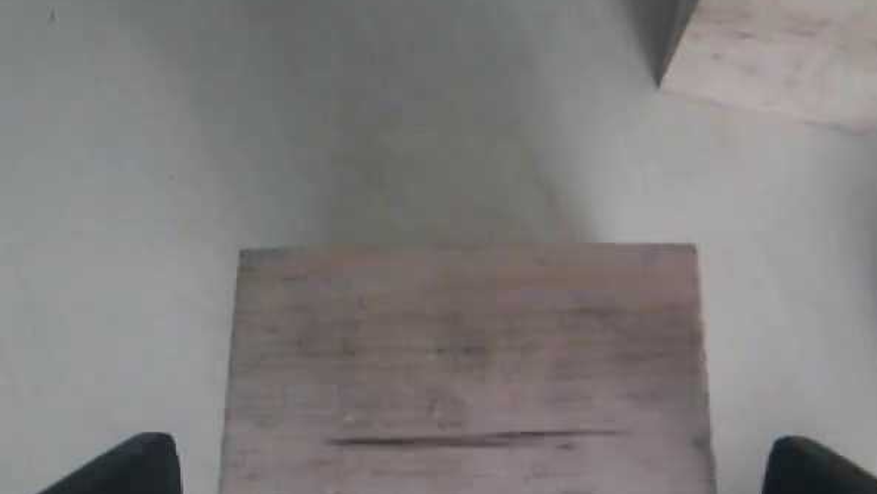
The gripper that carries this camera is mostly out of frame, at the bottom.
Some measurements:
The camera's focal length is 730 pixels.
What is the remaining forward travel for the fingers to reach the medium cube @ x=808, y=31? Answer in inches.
3.1in
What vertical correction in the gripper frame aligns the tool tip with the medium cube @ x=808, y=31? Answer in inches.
2.7in up
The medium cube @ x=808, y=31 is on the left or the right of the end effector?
Right
